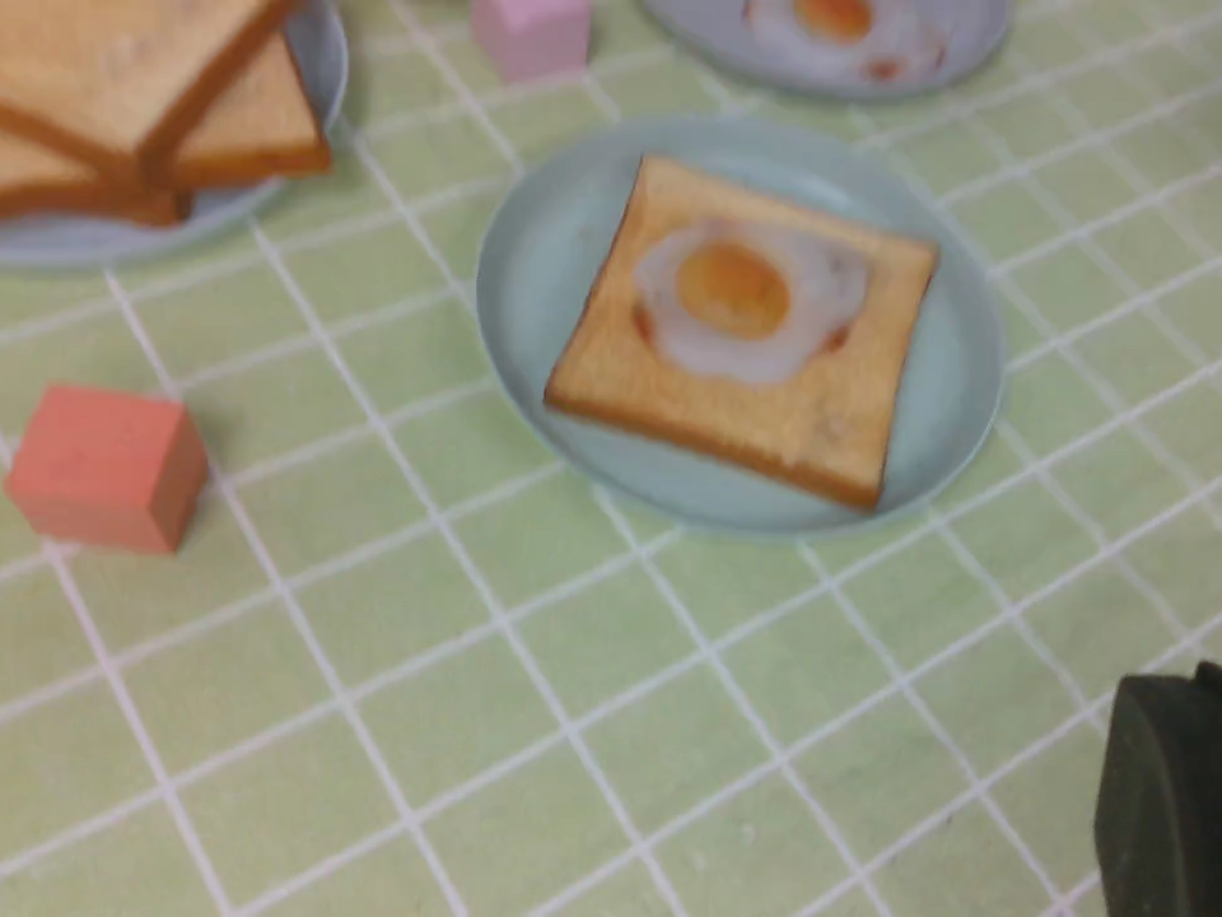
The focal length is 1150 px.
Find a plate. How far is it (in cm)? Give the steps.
Location: (551, 231)
Edge pixels: (477, 282), (1001, 369)
Size in the image = sqrt((1001 - 477)**2 + (369 - 282)**2) = 531 px
True size ~ 18.6 cm
Depth = focal length * true size / size in the image = 1150 * 18.6 / 531 = 40.3 cm
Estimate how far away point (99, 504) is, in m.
0.31
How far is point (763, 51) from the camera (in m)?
0.50
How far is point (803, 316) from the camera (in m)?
0.40
